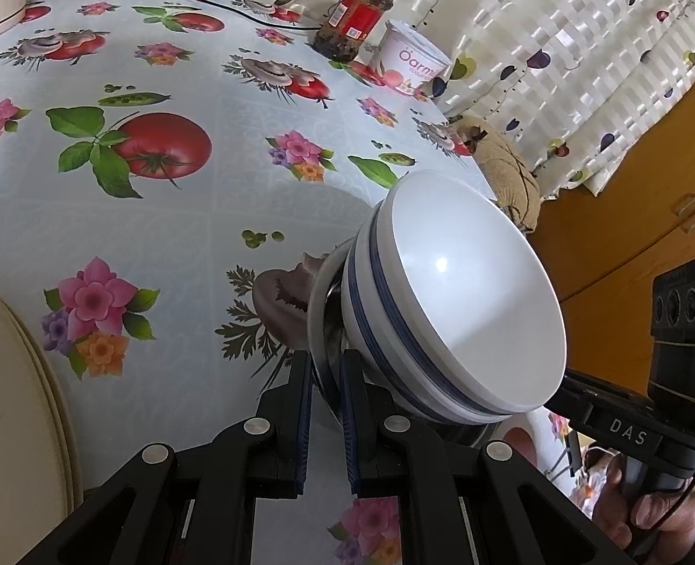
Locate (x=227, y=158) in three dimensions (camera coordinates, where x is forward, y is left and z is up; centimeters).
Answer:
(19.7, 7.8, 8.2)

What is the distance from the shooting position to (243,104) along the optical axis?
231 millimetres

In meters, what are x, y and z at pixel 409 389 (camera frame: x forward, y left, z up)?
(0.105, -0.021, -0.036)

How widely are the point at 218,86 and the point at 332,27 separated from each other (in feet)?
0.718

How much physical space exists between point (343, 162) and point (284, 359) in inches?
6.78

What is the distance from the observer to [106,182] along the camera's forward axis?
14.3cm

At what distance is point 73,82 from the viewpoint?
151 millimetres

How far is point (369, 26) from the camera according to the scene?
0.338 m

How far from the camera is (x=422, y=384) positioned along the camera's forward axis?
0.332ft

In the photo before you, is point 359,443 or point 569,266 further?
point 569,266

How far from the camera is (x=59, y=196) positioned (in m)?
0.123

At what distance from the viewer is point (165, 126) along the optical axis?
7.11 inches

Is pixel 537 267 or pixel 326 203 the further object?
pixel 326 203

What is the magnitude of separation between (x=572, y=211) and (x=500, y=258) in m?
0.923

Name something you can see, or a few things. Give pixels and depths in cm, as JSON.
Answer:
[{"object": "shallow steel bowl", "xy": [321, 303], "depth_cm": 13.4}, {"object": "red-lidded jar", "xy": [356, 15], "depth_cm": 31.7}, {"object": "yogurt tub", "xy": [413, 57], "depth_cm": 37.2}]

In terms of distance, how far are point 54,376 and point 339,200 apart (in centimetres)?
20.5

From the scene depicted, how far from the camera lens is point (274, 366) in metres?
0.154

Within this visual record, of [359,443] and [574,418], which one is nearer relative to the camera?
[359,443]
